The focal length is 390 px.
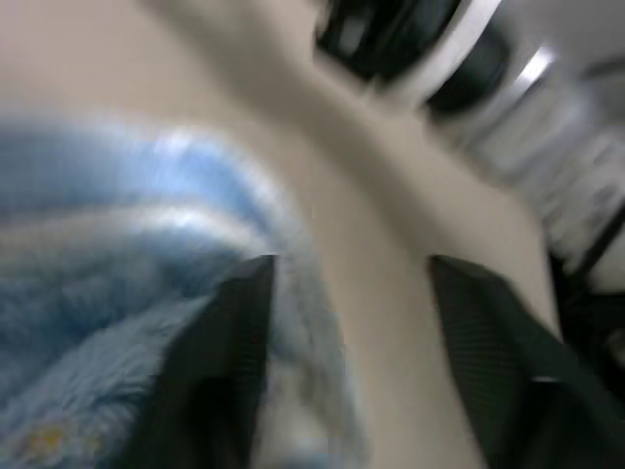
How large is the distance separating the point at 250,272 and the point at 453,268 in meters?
0.047

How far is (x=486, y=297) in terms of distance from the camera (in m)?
0.073

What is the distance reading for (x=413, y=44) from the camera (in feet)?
0.452

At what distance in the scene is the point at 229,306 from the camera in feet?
0.240

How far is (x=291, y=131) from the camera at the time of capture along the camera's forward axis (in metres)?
0.234

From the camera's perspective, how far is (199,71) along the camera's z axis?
0.694 feet

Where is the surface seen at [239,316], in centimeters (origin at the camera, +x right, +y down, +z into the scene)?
(-1.3, 1.5, 7.1)

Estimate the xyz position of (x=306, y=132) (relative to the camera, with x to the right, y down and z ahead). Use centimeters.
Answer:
(-0.4, -6.6, 24.3)

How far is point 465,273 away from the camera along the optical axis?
83 mm

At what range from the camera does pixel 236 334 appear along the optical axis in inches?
2.68

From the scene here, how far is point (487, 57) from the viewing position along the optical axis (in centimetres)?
14.4

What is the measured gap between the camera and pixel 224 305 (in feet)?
0.242

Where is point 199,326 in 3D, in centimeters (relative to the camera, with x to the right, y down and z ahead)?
(-2.0, 1.6, 7.0)

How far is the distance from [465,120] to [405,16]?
0.052 metres

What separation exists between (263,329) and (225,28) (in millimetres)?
227
